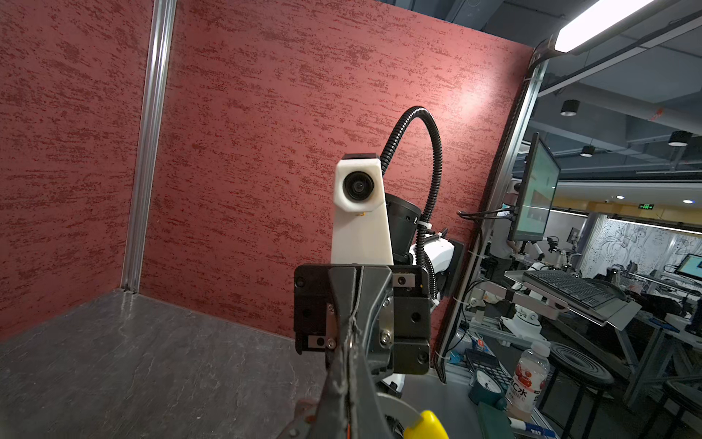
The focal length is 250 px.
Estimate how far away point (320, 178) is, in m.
0.744
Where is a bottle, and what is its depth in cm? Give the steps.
Pixel: (532, 366)
Edges: (516, 417), (542, 342)
Apparent size = √((542 − 516)² + (417 − 342)²) = 79 px
Actual size ≈ 20.2 cm
Distance = focal length × actual size / apparent size = 250 × 20.2 / 79 = 63.9 cm
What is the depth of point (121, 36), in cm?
59.9
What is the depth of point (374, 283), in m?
0.155
